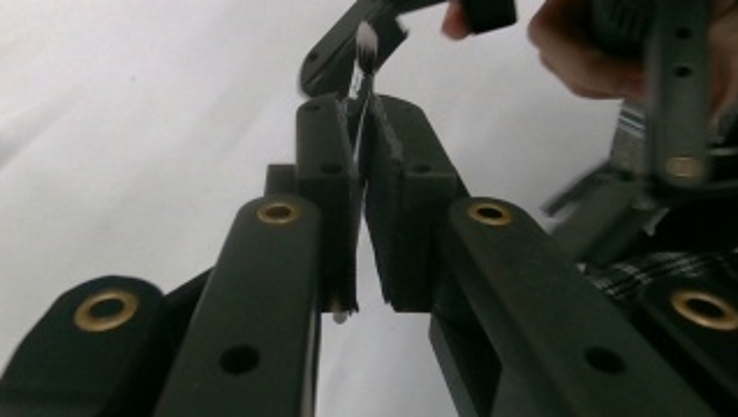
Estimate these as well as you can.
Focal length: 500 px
depth at pixel (230, 309): 6 centimeters
depth at pixel (47, 100): 26 centimeters
depth at pixel (65, 200): 24 centimeters
depth at pixel (61, 19): 29 centimeters
depth at pixel (311, 89): 16 centimeters
depth at pixel (204, 49): 31 centimeters
pixel (540, 110) z-depth: 35 centimeters
Distance (pixel (47, 100), pixel (61, 19)): 7 centimeters
